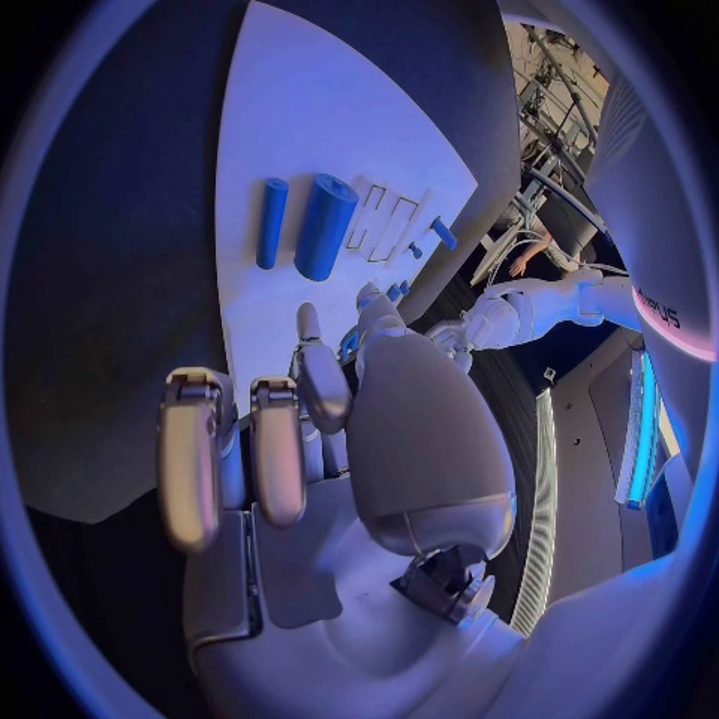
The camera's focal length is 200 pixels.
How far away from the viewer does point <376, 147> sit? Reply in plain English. Point <376, 147> has a depth from the camera of 5.0 inches.
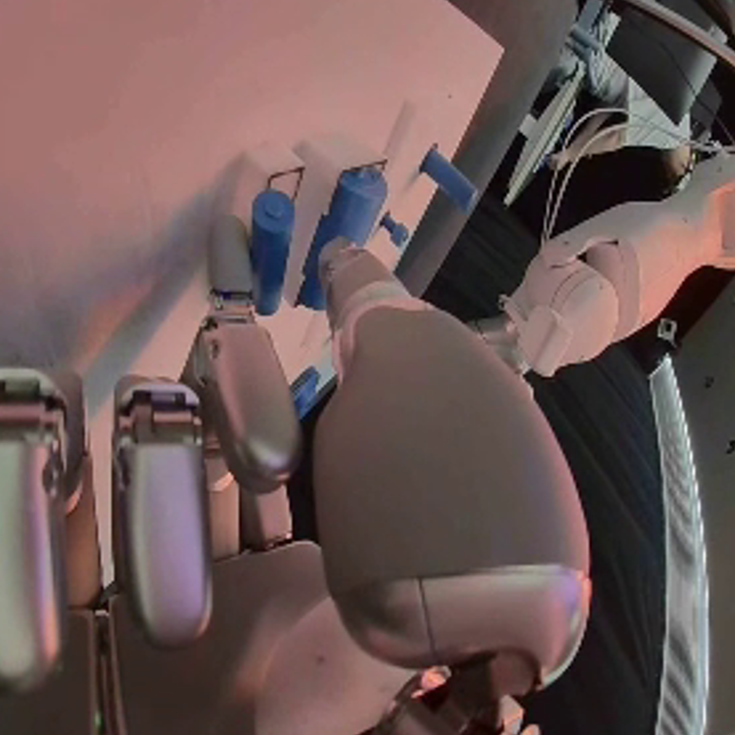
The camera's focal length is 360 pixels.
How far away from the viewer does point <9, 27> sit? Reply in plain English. Point <9, 27> has a depth from the camera of 1.2 inches.
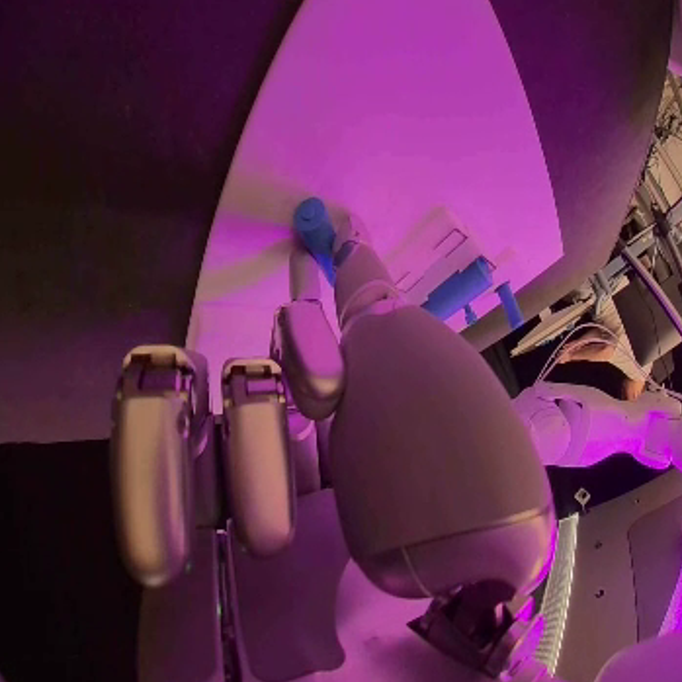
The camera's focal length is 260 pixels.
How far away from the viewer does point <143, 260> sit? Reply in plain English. Point <143, 260> has a depth from the camera of 4.0 inches.
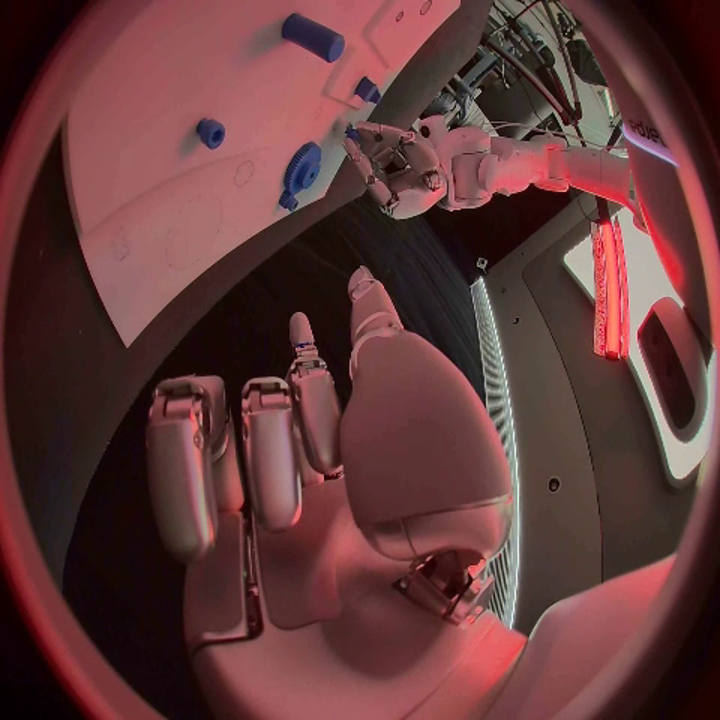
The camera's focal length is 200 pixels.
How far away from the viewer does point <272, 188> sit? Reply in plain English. Point <272, 188> has a depth from the camera of 7.9 inches.
